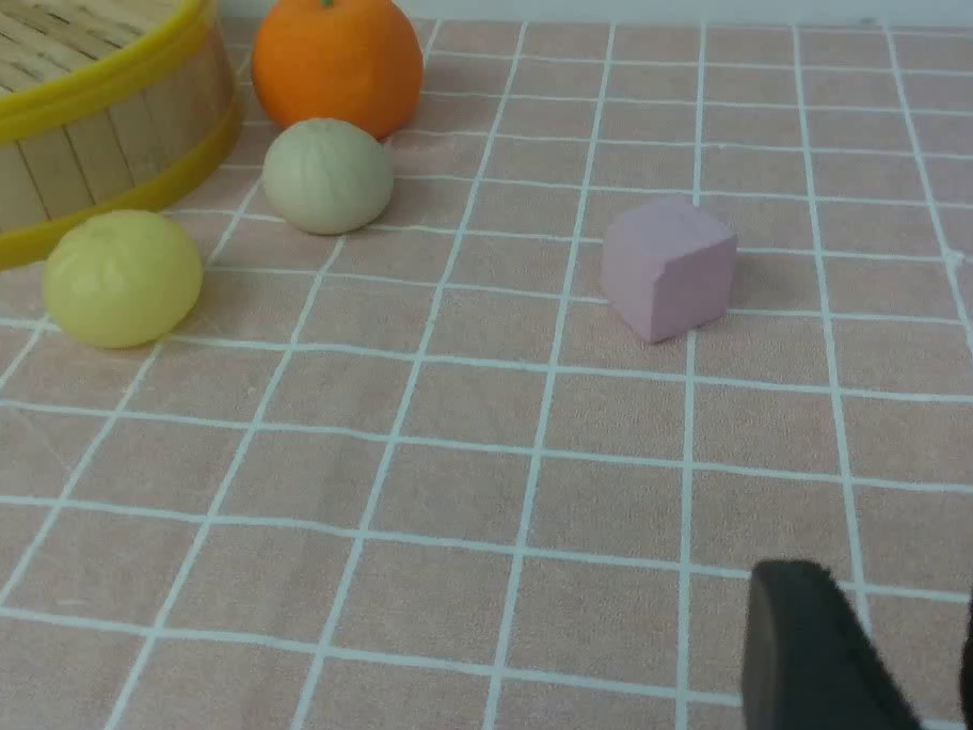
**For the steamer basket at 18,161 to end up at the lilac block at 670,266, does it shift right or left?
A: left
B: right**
B

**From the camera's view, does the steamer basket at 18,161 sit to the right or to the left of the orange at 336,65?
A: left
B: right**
A

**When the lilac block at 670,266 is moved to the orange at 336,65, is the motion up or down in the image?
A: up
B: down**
A

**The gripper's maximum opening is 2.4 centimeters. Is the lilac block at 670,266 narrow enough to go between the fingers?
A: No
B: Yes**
A

